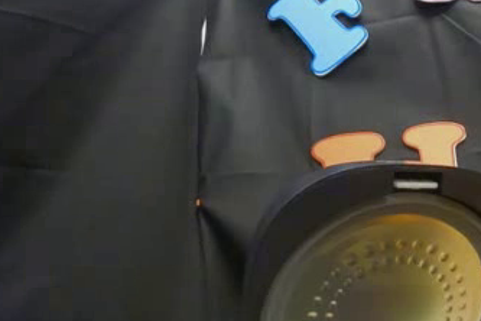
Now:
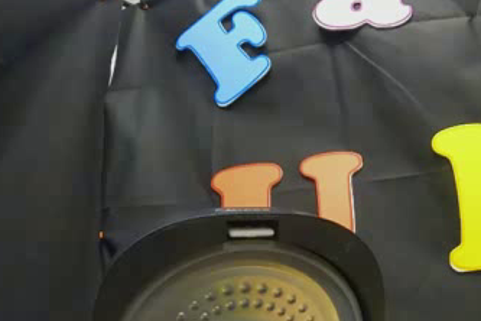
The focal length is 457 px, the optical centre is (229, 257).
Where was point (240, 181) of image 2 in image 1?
[342, 149]
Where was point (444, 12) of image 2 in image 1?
out of view
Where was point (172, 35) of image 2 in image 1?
[263, 6]
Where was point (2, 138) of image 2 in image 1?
[96, 106]
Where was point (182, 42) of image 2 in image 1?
[274, 13]
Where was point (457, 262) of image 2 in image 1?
out of view
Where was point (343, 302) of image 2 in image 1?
out of view
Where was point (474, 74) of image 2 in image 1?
out of view
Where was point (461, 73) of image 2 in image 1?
out of view
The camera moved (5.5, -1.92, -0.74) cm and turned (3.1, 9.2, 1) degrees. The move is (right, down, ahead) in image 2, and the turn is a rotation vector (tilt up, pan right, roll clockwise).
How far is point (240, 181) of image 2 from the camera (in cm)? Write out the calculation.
Match in image 1: (342, 149)
Lens distortion: too large to triangulate
Estimated depth ≈ 89.7 cm
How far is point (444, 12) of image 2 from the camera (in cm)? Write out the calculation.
Match in image 1: out of view, so can't triangulate
Estimated depth ≈ 69.6 cm
